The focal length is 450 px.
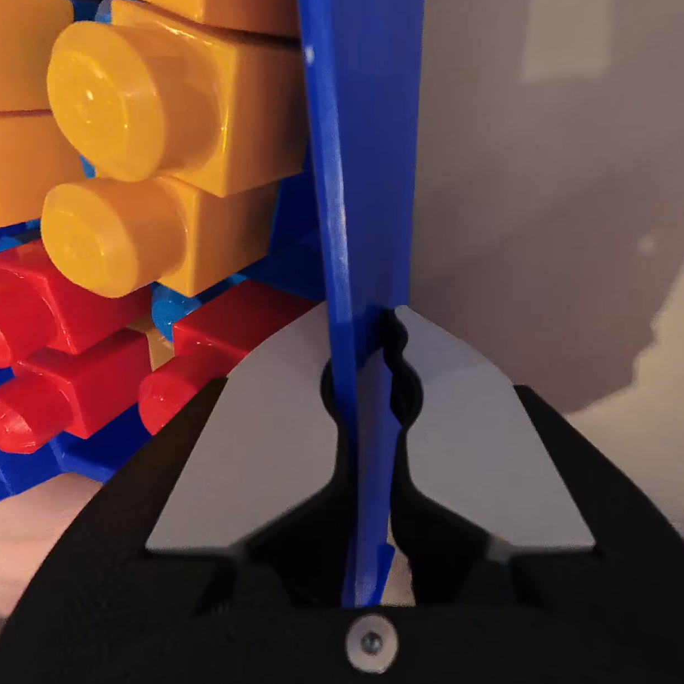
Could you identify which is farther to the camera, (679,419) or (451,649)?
(679,419)

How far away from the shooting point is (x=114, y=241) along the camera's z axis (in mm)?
102

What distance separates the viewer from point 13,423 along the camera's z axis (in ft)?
0.563

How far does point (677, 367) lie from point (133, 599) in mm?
197

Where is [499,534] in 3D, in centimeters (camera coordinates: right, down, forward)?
(2.3, 2.8, 6.5)

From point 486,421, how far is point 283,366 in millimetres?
45

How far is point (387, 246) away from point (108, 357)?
132 millimetres

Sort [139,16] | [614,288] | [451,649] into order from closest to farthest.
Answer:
[451,649] < [139,16] < [614,288]

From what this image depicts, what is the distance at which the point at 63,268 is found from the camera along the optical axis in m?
0.114

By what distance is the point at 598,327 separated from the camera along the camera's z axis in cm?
18.1

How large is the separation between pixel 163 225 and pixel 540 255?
0.482 feet

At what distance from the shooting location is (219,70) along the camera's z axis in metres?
0.086

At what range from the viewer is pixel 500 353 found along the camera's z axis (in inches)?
8.23

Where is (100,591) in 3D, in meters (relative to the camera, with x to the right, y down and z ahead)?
(-0.031, 0.033, 0.063)

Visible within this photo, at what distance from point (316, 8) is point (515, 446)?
0.076 m

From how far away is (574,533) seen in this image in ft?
0.209

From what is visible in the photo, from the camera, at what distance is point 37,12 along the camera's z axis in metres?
0.128

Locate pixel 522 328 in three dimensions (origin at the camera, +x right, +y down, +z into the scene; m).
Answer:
(0.084, -0.006, 0.199)

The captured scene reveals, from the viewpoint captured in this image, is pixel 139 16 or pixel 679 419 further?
pixel 679 419

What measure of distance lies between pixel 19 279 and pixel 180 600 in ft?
0.451

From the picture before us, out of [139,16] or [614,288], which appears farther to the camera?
[614,288]

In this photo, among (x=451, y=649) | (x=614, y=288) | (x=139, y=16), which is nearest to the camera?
(x=451, y=649)

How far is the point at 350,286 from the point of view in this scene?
8.5cm
